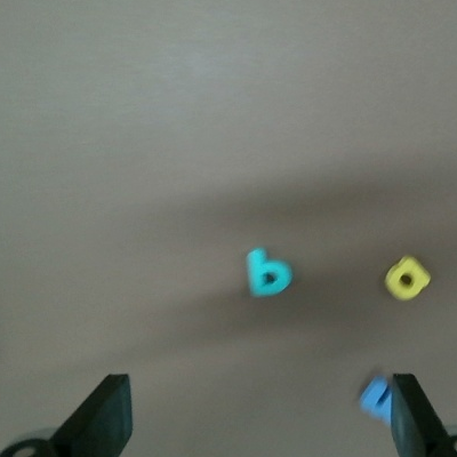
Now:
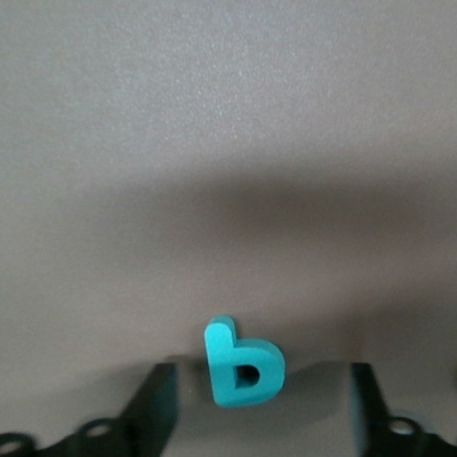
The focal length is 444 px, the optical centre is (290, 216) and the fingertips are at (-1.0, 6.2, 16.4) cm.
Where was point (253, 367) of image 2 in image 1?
[274, 274]
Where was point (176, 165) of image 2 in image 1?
[229, 182]
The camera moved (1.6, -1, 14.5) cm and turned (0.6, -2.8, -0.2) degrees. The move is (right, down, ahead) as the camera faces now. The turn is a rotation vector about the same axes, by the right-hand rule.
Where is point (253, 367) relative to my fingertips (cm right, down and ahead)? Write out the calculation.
Match in image 1: (274, 274)
Lens distortion: small
Corrected for the turn = (274, 274) rotated by (-0.6, 2.8, 0.2) degrees = (295, 279)
Disparity in y = 279 - 367 = -88 px
Pixels from centre = 279 - 216 = 63 px
Depth = (focal length × move down - pixels from centre × move ahead) / disparity = (444 × (-1) - 63 × 14.5) / (-88) = (-444 - 913.5) / (-88) = -1357.5 / (-88) = 15.4 cm
Right of the camera = (x - centre x) × depth / focal length = (253 - 290) × 15.4 / 444 = -1.3 cm
Down from the camera = (y - centre y) × depth / focal length = (367 - 216) × 15.4 / 444 = 5.2 cm
Offset = (right, down, depth) - fingertips = (-1.3, 5.2, 15.4) - (-1.0, 6.2, 16.4) = (-0.3, -1.0, -1.0) cm
Would closing now pinch that exact spot? maybe
